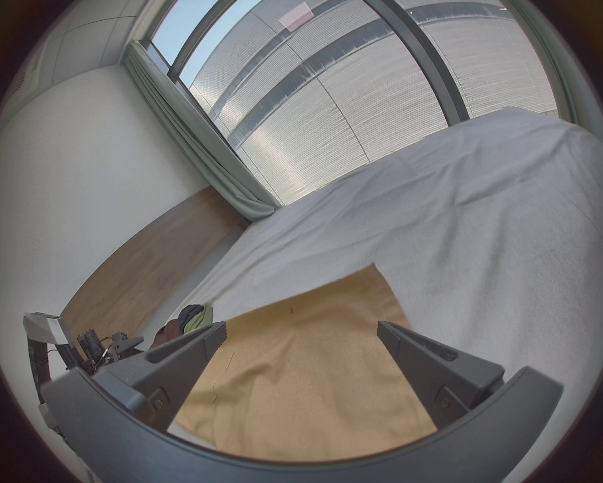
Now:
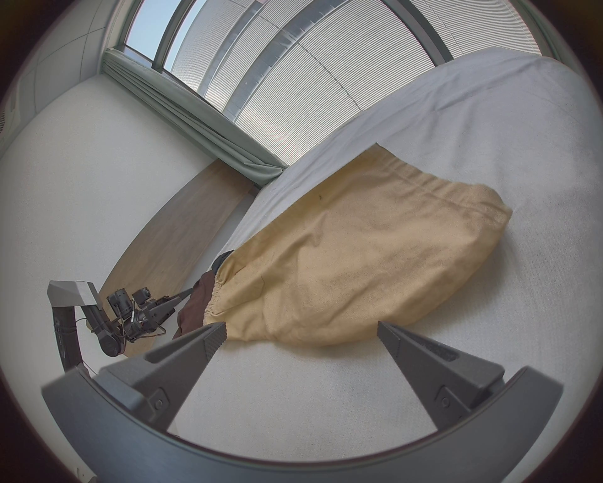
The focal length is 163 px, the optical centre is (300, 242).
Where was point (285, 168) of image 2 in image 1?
[277, 208]
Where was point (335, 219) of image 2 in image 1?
[302, 354]
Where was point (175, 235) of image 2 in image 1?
[151, 261]
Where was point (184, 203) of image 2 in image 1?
[167, 228]
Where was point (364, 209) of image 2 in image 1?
[335, 363]
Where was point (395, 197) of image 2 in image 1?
[373, 372]
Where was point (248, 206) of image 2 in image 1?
[234, 240]
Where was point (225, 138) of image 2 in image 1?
[222, 166]
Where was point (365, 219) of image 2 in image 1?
[332, 383]
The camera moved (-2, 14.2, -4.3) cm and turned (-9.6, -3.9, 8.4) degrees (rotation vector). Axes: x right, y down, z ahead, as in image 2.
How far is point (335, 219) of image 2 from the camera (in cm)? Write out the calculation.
Same point in image 1: (302, 354)
Lens distortion: too large to triangulate
Estimated depth ≈ 24.7 cm
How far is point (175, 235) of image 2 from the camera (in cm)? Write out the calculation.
Same point in image 1: (151, 261)
Lens distortion: too large to triangulate
Estimated depth ≈ 84.3 cm
